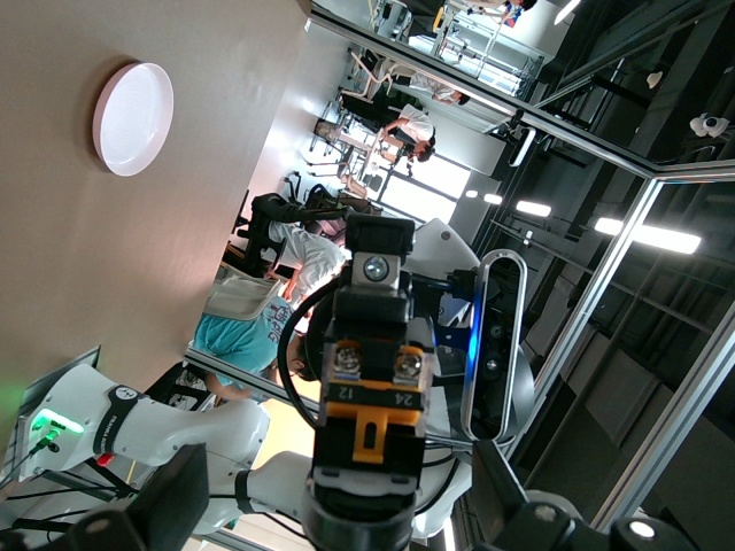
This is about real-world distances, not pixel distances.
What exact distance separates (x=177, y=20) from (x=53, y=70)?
25.1 cm

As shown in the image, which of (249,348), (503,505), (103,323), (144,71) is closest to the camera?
(503,505)

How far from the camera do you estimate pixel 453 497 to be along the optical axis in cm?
48.3

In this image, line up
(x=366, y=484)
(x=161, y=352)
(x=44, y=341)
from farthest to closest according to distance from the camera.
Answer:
(x=161, y=352), (x=44, y=341), (x=366, y=484)

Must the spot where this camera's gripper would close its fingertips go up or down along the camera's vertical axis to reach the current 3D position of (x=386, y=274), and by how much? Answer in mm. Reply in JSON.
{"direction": "up", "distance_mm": 64}

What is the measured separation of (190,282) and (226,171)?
322 mm

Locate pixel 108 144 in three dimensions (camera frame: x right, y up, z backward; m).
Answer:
(-0.382, 0.198, -0.641)

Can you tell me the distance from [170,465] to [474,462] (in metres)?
0.09

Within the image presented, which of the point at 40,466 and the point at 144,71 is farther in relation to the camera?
the point at 40,466

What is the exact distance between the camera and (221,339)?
5.796 ft

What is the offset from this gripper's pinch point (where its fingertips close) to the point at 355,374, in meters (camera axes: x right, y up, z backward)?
(0.004, 0.027, -0.001)

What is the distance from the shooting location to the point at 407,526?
0.551 ft

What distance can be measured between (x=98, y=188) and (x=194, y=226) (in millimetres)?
413

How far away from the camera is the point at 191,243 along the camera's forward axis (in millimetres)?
1111

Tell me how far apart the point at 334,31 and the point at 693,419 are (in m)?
1.32

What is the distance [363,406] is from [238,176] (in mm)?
1180

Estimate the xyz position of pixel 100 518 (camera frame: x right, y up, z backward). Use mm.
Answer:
(-63, -56, -103)

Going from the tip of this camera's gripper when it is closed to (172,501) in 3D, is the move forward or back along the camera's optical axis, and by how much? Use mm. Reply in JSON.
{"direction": "back", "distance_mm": 42}

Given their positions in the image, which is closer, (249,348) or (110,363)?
(110,363)

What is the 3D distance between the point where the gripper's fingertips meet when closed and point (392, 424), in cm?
2.0

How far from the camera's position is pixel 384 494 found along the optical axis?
16.5 cm

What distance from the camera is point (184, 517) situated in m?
0.13

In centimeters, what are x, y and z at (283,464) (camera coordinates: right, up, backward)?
(-14.6, -30.4, -73.2)

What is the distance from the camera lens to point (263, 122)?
48.92 inches

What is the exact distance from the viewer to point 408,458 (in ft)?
0.55

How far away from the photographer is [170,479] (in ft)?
0.41

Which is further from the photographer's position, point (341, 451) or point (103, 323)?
point (103, 323)
